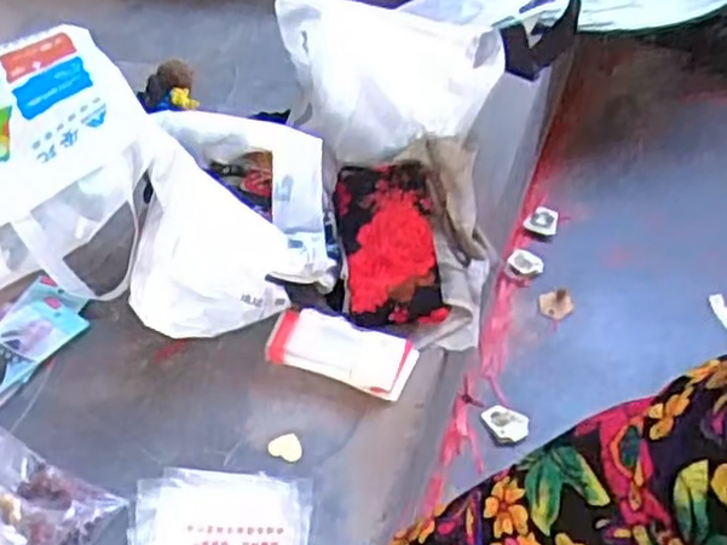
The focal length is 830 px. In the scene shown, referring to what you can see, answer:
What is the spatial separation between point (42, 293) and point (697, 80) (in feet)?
3.64

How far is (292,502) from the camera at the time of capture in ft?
2.34

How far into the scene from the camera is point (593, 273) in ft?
3.88

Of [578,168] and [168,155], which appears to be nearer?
[168,155]

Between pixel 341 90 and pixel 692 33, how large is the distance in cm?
80.9

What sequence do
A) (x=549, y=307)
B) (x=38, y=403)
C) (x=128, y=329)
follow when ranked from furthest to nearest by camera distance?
(x=549, y=307) → (x=128, y=329) → (x=38, y=403)

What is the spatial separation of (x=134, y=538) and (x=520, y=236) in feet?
2.43

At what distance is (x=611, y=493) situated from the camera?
0.40m

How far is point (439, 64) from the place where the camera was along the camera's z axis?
0.90 m

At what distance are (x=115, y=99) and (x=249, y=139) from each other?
0.572 feet

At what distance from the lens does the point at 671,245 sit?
1.21 metres

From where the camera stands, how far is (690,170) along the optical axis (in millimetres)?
1319

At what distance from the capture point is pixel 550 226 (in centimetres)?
124.9

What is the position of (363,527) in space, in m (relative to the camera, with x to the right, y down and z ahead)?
(-0.003, 0.216, 0.713)

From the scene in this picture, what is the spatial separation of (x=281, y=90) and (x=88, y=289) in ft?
1.42

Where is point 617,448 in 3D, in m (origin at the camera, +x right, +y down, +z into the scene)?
(0.112, 0.079, 0.396)

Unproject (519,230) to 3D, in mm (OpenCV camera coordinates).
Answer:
(219, -62, 1244)

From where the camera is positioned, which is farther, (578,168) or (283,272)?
(578,168)

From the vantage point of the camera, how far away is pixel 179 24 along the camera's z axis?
1224 mm

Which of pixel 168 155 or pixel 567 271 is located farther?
pixel 567 271

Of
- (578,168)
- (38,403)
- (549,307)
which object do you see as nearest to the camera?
(38,403)

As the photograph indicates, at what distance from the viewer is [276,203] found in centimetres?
83.0

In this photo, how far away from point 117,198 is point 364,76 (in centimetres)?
30.4
